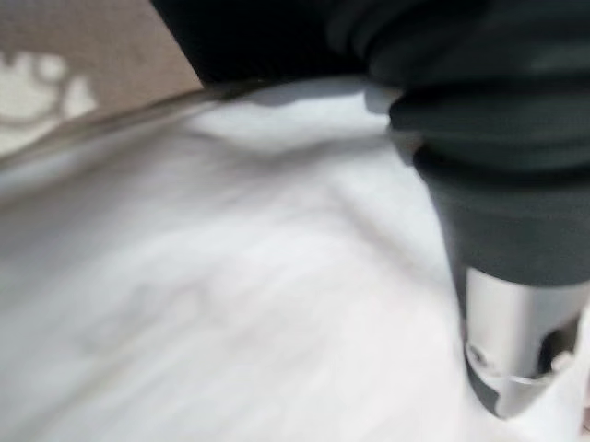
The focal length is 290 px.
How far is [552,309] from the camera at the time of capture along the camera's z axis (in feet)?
0.421

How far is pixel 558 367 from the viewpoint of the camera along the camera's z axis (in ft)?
0.473

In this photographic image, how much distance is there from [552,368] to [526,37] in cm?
15.1

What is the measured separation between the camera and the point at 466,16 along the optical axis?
93 mm

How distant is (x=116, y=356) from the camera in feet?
0.381

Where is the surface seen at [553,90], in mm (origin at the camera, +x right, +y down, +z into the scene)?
(78, -46, 89)

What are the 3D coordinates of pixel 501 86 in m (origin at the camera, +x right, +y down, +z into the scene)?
(0.065, -0.050, 0.095)

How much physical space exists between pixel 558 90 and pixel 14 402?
0.704ft

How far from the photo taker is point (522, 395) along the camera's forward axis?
5.81 inches

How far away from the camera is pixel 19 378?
0.354 feet

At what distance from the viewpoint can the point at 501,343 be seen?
13.5cm

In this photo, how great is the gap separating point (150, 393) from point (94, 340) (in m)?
0.033

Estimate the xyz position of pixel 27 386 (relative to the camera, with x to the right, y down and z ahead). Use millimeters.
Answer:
(-103, 56, 107)

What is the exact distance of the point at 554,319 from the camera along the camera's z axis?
13.2 cm

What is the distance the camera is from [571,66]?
8.7 centimetres
